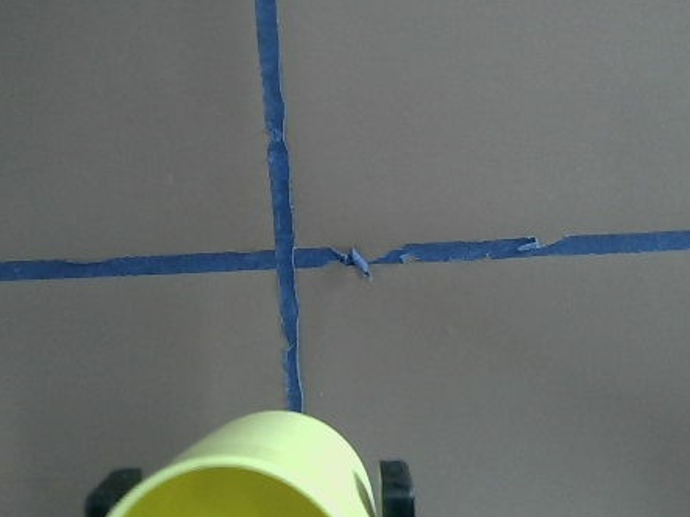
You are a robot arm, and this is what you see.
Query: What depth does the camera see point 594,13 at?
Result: about 0.335 meters
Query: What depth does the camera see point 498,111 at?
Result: about 0.345 meters
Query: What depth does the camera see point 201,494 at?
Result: about 0.193 meters
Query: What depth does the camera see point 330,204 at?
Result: about 0.355 meters
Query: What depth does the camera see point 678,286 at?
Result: about 0.362 meters
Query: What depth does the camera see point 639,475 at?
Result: about 0.384 meters
